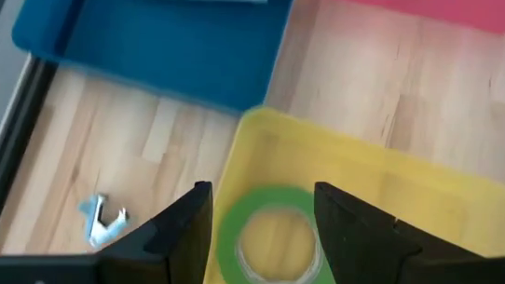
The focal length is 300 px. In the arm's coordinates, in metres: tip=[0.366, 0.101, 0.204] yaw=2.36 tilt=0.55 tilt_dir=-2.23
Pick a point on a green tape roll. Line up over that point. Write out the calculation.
Green tape roll: at (271, 197)
Spot straight below the gripper: (264, 203)
Offset right in the picture ≈ 0.007 m
Offset up in the picture ≈ 0.006 m
Picture right, in the arm's axes = (cos(yaw), sin(yaw)) = (cos(2.36), sin(2.36)) = (-0.710, 0.704)
Picture up, in the arm's axes = (-sin(yaw), cos(yaw)) = (-0.704, -0.710)
Move = offset right × picture right + offset up × picture up = 0.007 × (-0.710, 0.704) + 0.006 × (-0.704, -0.710) = (-0.009, 0.001) m
Target = tip + move = (0.366, 0.101) + (-0.009, 0.001) = (0.357, 0.102) m
Length of the move = √((-0.009)² + 0.001²) = 0.009 m
Lined up to begin with (within 0.02 m)? 0.009 < 0.02, so yes
